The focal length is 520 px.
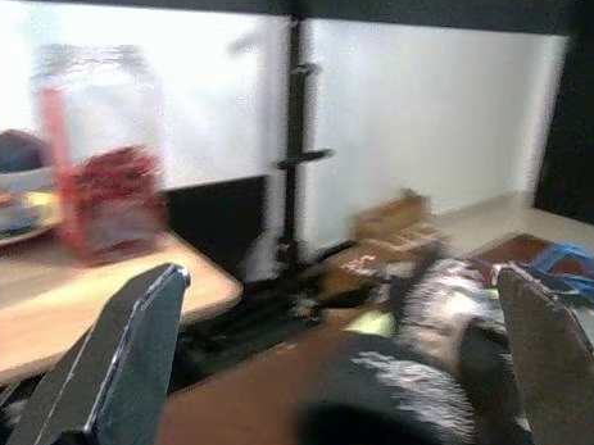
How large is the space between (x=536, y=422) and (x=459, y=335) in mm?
240

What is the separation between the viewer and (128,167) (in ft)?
2.084

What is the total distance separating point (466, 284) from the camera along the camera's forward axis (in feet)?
1.213

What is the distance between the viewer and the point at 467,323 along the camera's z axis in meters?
0.330

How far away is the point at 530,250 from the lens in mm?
786

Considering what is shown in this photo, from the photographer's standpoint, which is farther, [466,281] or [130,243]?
[130,243]

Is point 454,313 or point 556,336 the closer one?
point 556,336

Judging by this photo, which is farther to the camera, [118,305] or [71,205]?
[71,205]

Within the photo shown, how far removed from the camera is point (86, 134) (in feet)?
1.983

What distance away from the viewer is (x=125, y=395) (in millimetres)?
76

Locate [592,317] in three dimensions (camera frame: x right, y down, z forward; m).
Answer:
(0.047, 0.015, 0.082)

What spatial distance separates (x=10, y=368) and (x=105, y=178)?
0.240 m

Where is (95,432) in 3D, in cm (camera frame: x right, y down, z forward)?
(-2.5, 2.6, 6.6)

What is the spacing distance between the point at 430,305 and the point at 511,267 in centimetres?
26.2

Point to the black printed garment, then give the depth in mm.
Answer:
(425, 385), 284 mm

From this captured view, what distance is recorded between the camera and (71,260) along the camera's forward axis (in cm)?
66.2

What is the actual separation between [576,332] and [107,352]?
7.1cm

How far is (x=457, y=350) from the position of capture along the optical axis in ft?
1.040
